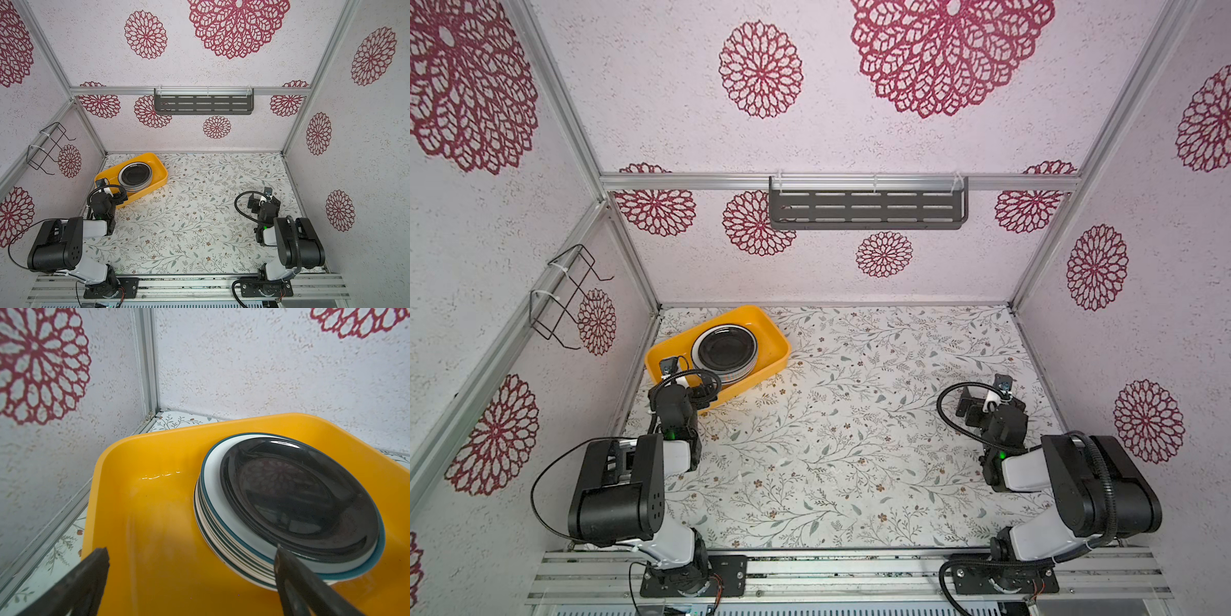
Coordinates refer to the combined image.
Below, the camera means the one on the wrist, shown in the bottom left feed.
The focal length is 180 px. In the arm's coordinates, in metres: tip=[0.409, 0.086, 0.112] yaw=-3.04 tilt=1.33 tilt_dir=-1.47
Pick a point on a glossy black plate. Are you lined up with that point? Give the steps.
Glossy black plate: pixel (300, 497)
Going straight down, the gripper lands at: (186, 608)
Gap right in the picture ≈ 0.125 m
Gap up in the picture ≈ 0.081 m
Picture right, in the arm's axes = (cos(yaw), sin(yaw)) = (cos(-3.04), sin(-3.04)) = (-0.995, -0.101)
Picture up, in the arm's axes = (-sin(yaw), cos(yaw)) = (0.101, -0.995)
Move = gap right * picture right + gap up * picture up = 0.125 * (-0.995, -0.101) + 0.081 * (0.101, -0.995) = (-0.116, -0.093) m
Target = tip + move = (0.409, 0.086) + (-0.116, -0.093) = (0.293, -0.007) m
Distance to move = sqrt((-0.116)^2 + (-0.093)^2) = 0.149 m
Lined up (within 0.02 m)? 0.149 >= 0.02, so no
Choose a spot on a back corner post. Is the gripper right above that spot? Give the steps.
Back corner post: pixel (148, 355)
Going straight down, the gripper lands at: (186, 608)
Gap right in the picture ≈ -0.091 m
Gap up in the picture ≈ 0.412 m
Picture right, in the arm's axes = (cos(yaw), sin(yaw)) = (cos(-3.04), sin(-3.04)) = (-0.995, -0.101)
Picture up, in the arm's axes = (-sin(yaw), cos(yaw)) = (0.101, -0.995)
Move = gap right * picture right + gap up * picture up = -0.091 * (-0.995, -0.101) + 0.412 * (0.101, -0.995) = (0.132, -0.401) m
Target = tip + move = (0.409, 0.086) + (0.132, -0.401) = (0.541, -0.315) m
Distance to move = sqrt(0.132^2 + (-0.401)^2) = 0.422 m
Lined up (within 0.02 m)? 0.422 >= 0.02, so no
